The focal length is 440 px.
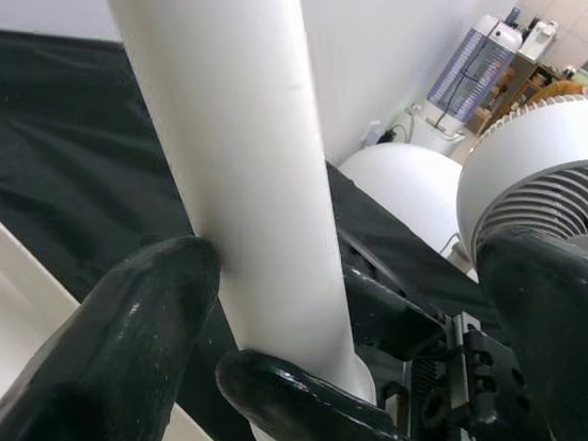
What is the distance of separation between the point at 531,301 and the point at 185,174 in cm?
7.1

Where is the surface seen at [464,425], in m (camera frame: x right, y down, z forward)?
(0.049, 0.059, 0.123)

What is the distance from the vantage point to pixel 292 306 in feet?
0.34

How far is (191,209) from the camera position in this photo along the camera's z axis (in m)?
0.10

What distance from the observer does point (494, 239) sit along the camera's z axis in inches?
3.66

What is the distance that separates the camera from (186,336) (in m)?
0.08

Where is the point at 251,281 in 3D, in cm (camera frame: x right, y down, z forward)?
(-1.0, 1.4, 10.1)

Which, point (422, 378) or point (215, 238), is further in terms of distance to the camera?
point (422, 378)

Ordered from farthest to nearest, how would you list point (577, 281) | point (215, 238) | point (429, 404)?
1. point (429, 404)
2. point (215, 238)
3. point (577, 281)

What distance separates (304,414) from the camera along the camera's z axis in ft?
0.34

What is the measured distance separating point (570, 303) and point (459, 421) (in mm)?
72

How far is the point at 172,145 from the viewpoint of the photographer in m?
0.09

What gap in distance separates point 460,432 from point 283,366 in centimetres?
5.7

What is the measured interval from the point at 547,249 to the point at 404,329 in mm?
89

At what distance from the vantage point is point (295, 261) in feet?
0.33

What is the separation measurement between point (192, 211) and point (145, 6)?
0.135 ft

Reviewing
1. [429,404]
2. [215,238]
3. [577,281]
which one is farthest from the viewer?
[429,404]

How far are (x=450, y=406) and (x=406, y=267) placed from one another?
2.370 feet

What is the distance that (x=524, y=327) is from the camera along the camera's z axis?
8.3 centimetres

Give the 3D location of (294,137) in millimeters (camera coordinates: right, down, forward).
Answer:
(0, -17, 87)

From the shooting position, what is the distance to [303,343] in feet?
0.36

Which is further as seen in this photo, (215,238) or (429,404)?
(429,404)
